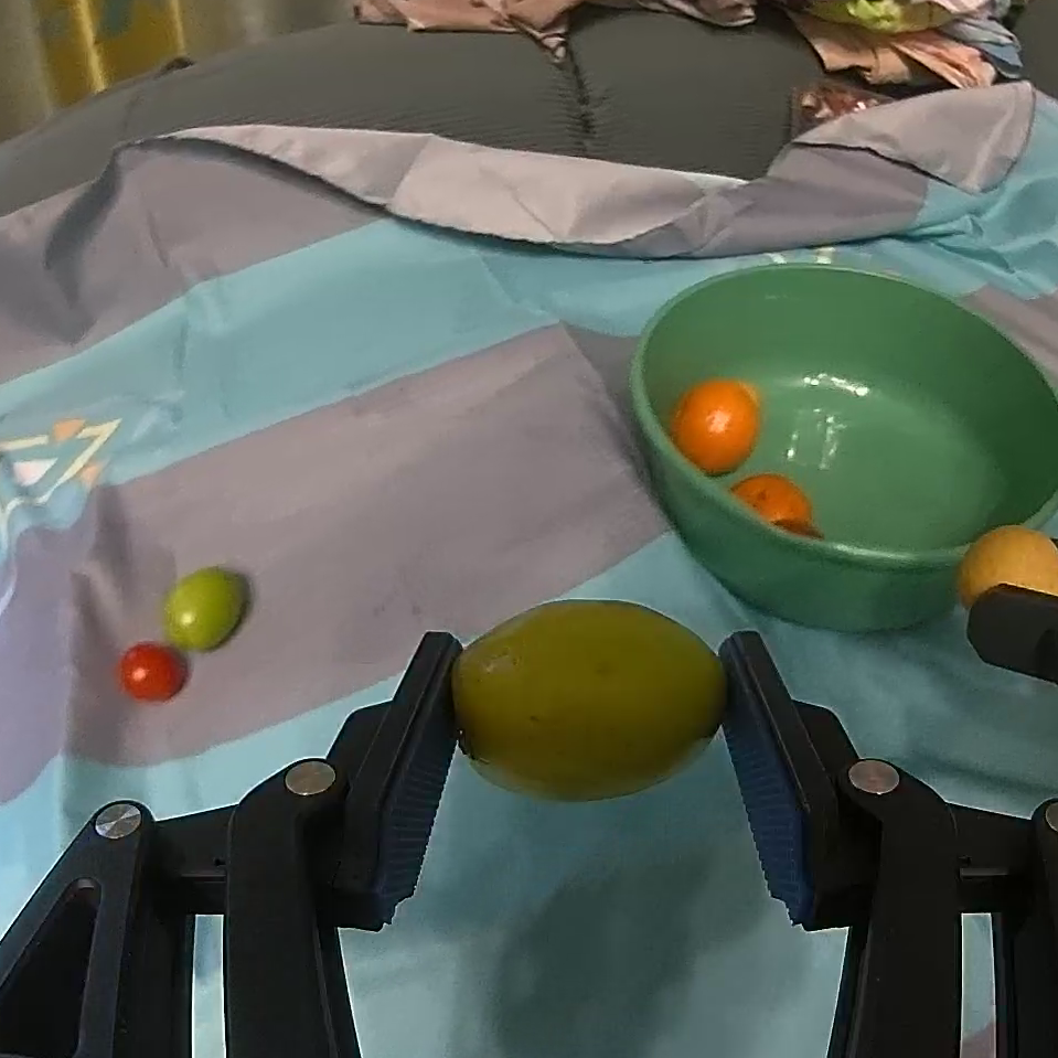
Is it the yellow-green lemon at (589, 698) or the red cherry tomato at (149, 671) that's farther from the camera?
The red cherry tomato.
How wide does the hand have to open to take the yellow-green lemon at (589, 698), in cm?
4.3 centimetres.
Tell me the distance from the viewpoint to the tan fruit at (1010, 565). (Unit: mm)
133 millimetres.
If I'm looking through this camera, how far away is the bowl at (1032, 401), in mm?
281 millimetres.
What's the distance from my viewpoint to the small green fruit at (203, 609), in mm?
260 millimetres.
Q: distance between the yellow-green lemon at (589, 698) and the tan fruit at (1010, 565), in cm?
10.2 centimetres.
